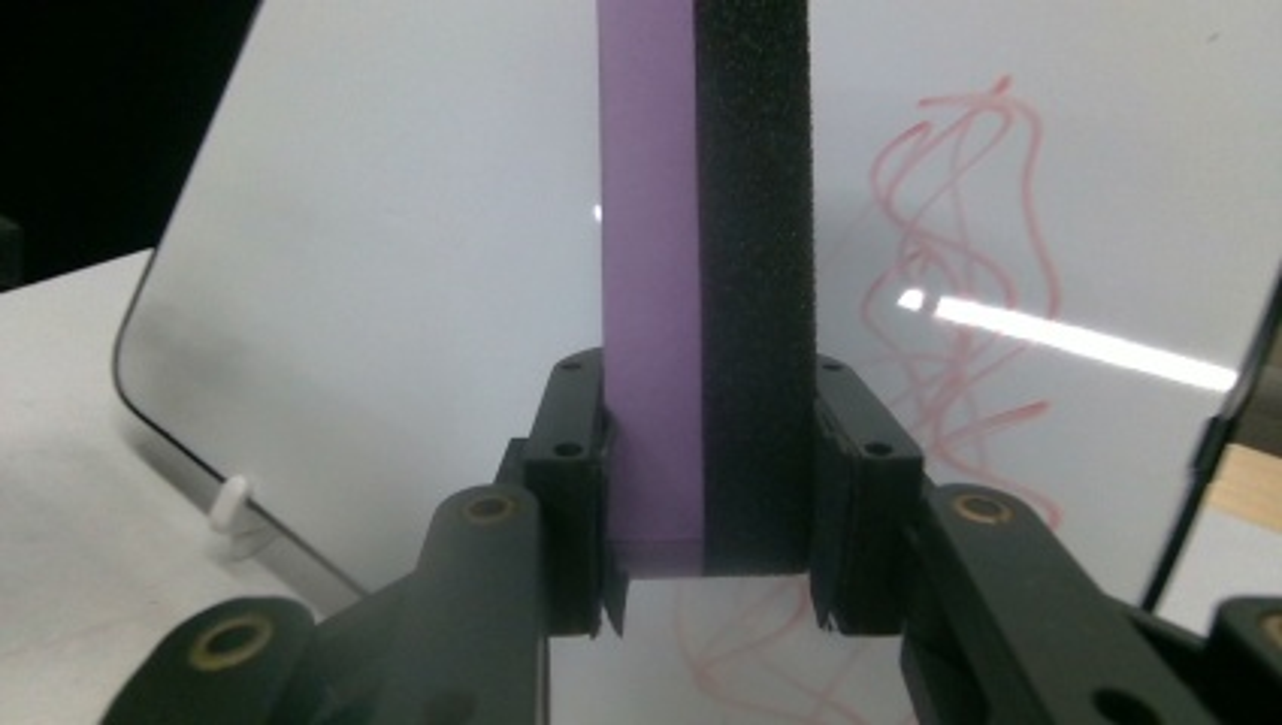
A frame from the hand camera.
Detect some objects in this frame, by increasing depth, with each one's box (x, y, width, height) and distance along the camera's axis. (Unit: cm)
- whiteboard: [115, 0, 1167, 722], 16.0 cm
- white plastic hook: [209, 474, 42, 61], 25.2 cm

